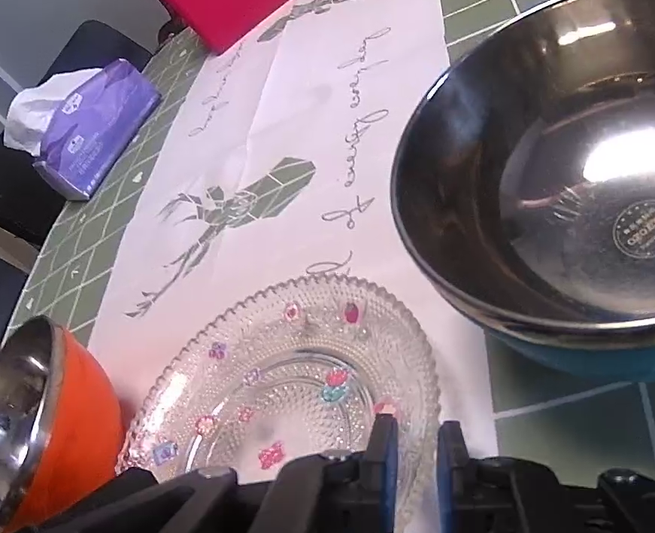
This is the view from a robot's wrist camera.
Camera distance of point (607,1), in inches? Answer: Approx. 6.1 in.
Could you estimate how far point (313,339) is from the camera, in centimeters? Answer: Approx. 20.4 cm.
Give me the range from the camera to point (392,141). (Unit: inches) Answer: Approx. 11.8 in.
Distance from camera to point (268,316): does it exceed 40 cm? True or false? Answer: False.
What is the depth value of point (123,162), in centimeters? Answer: Approx. 59.4 cm.
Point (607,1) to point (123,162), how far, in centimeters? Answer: Approx. 54.3 cm.
